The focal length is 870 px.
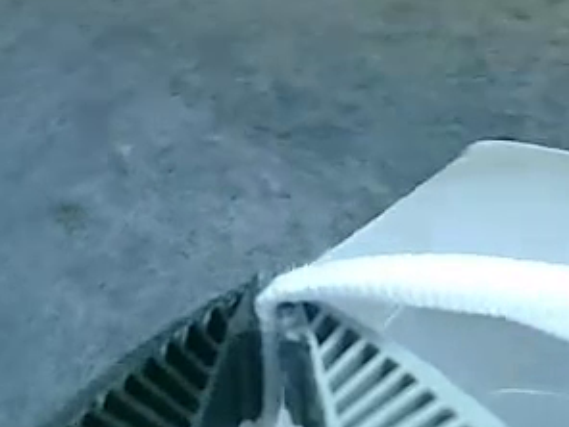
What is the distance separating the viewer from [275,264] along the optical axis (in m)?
0.285

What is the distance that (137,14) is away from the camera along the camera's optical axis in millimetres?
308

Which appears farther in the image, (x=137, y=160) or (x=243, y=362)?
(x=137, y=160)

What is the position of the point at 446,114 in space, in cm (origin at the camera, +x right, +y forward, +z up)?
(5.6, 29.9, 3.4)

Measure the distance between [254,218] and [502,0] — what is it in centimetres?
12.0

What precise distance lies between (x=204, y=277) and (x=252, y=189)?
1.33 inches

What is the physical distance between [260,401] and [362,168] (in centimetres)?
17.5

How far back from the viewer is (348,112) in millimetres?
299

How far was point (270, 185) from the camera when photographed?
292 millimetres

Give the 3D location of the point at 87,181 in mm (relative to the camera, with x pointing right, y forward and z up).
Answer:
(-66, 292, 11)

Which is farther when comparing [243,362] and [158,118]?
[158,118]

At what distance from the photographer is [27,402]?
0.274 meters

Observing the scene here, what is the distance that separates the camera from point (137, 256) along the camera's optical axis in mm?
286

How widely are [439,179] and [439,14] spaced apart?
2.47 inches

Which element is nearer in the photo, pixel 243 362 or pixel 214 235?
pixel 243 362

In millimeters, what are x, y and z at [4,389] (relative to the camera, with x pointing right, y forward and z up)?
(-88, 275, -55)

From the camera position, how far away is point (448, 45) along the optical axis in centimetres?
30.6

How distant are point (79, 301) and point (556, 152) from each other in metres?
0.167

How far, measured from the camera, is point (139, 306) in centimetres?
28.1

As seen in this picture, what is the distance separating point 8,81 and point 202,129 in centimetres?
7.0

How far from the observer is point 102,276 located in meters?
0.284
